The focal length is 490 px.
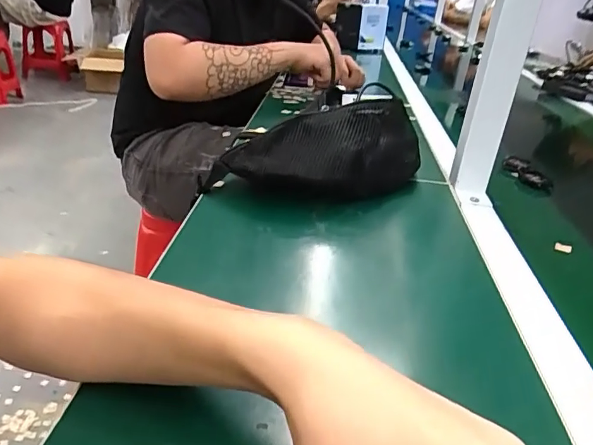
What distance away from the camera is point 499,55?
53.8 cm

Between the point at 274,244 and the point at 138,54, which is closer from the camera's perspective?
the point at 274,244

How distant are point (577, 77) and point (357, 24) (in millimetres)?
648

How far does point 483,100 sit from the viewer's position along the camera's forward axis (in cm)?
56.3

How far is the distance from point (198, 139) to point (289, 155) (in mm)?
491

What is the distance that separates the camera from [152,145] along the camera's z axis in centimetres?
104.2

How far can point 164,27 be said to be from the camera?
0.91 metres

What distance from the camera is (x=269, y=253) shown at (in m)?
0.50

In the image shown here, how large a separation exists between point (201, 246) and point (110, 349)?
0.24 metres

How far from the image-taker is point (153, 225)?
1201 millimetres

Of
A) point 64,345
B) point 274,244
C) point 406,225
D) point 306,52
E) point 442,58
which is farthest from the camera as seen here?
point 442,58

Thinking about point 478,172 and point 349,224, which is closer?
point 349,224

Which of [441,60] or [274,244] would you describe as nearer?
[274,244]

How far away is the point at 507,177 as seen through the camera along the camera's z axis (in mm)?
734

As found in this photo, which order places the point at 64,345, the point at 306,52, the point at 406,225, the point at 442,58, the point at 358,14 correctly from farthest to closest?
1. the point at 442,58
2. the point at 358,14
3. the point at 306,52
4. the point at 406,225
5. the point at 64,345

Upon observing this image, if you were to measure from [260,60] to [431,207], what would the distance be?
1.638ft

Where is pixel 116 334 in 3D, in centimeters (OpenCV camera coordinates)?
(-9.9, 6.2, 27.3)

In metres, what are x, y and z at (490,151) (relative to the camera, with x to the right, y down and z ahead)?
(0.232, -0.085, 0.592)

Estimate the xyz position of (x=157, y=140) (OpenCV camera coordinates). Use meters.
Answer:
(-0.292, -0.173, 1.035)

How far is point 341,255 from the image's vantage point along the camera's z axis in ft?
1.68

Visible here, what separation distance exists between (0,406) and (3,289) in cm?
106.8

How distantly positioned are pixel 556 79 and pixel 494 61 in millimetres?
1068

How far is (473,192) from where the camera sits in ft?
1.99
